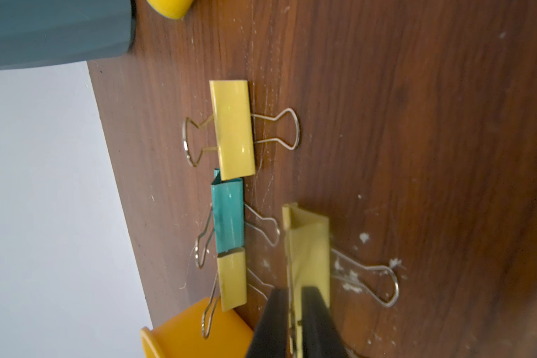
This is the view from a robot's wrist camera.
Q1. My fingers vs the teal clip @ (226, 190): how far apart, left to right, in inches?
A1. 1.5 in left

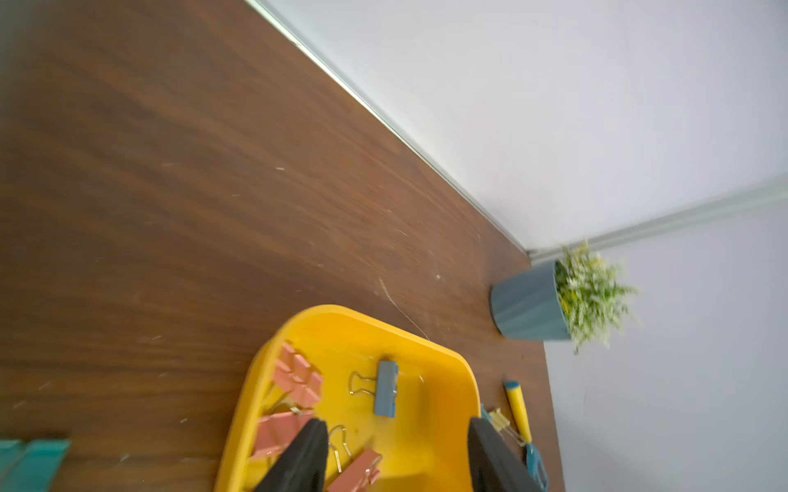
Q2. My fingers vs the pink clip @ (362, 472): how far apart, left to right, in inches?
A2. 1.1 in left

